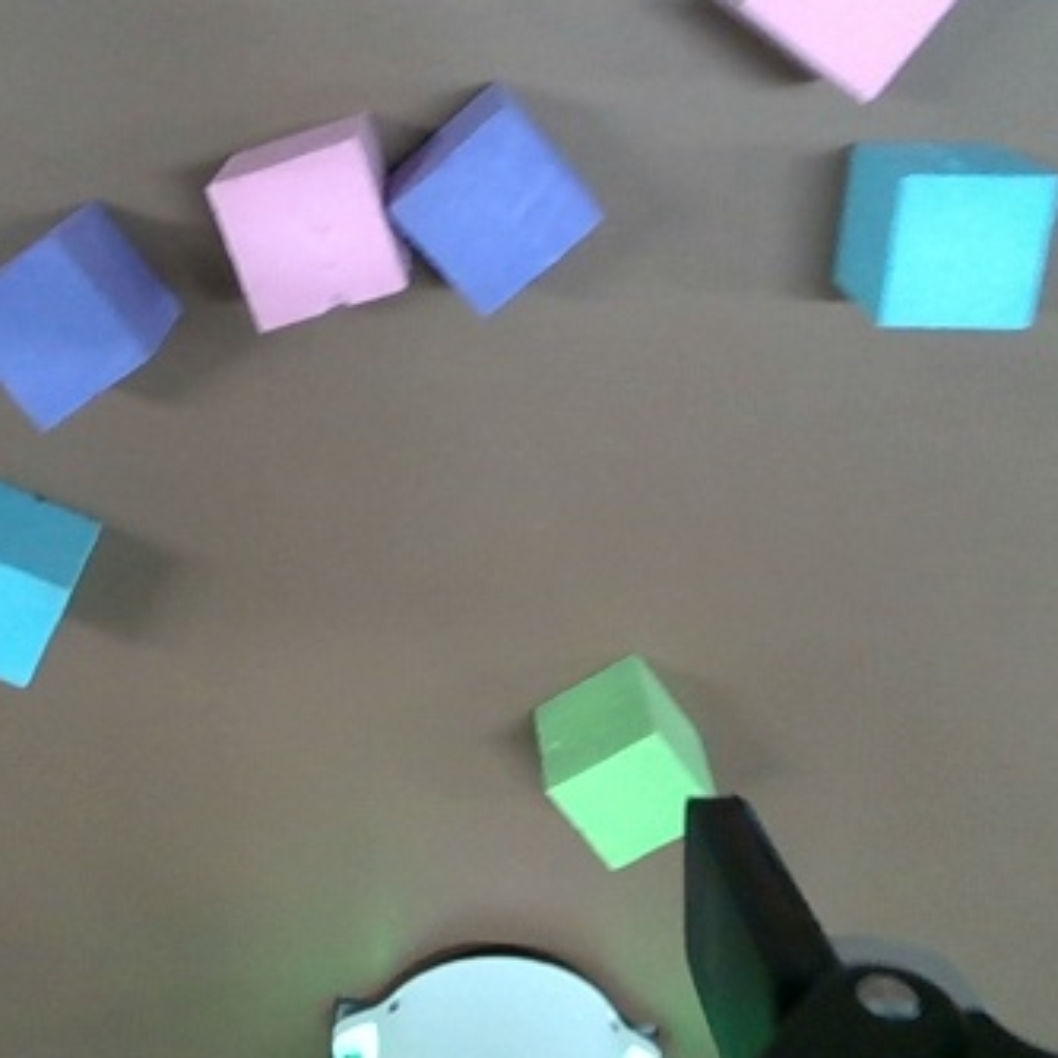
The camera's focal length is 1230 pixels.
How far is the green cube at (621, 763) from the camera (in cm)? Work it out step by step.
True size ≈ 8.2 cm
Opposite edges: (576, 685), (667, 842)
Size in the image = √((667 - 576)² + (842 - 685)²) = 181 px
Distance from the camera = focal length · true size / size in the image = 1230 · 8.2 / 181 = 55.7 cm
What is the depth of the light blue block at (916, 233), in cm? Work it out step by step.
True size ≈ 7.8 cm
Opposite edges: (844, 223), (1051, 252)
Size in the image = √((1051 - 844)² + (252 - 223)²) = 209 px
Distance from the camera = focal length · true size / size in the image = 1230 · 7.8 / 209 = 45.9 cm
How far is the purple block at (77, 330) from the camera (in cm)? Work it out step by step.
True size ≈ 6.1 cm
Opposite edges: (18, 258), (118, 381)
Size in the image = √((118 - 18)² + (381 - 258)²) = 159 px
Distance from the camera = focal length · true size / size in the image = 1230 · 6.1 / 159 = 47.2 cm
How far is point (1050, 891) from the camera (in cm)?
65.3
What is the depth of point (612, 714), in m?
0.58
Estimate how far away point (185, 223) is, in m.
0.53
